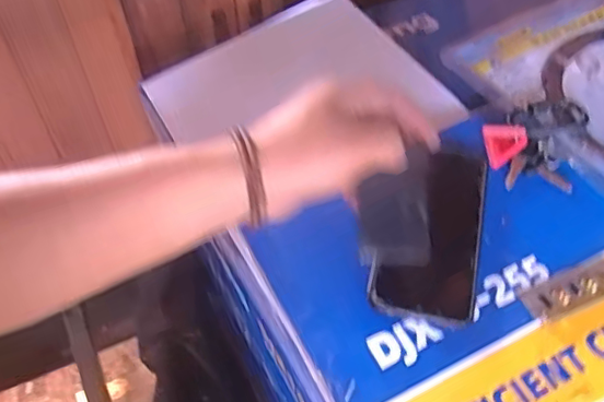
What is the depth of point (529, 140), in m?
0.537
